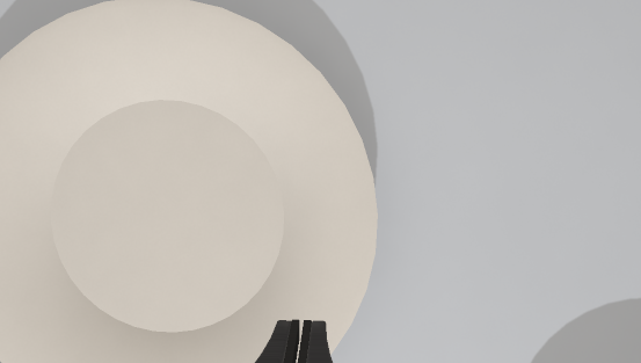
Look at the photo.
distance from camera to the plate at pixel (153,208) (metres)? Close to 0.197 m.
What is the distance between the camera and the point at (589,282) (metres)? 0.197 m.
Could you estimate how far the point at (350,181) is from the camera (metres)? The depth is 0.184 m.
